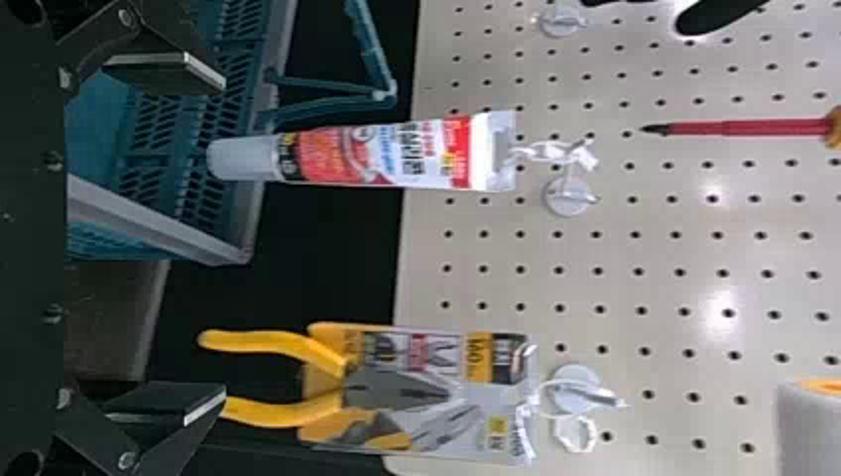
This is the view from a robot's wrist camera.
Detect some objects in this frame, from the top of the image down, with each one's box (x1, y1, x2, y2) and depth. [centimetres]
1. white pegboard: [397, 0, 841, 476]; 31.8 cm
2. blue plastic crate: [67, 0, 276, 260]; 38.1 cm
3. white pegboard hook: [534, 4, 589, 38]; 40.5 cm
4. red screwdriver: [641, 107, 841, 149]; 26.8 cm
5. yellow handled pliers: [198, 331, 450, 428]; 25.3 cm

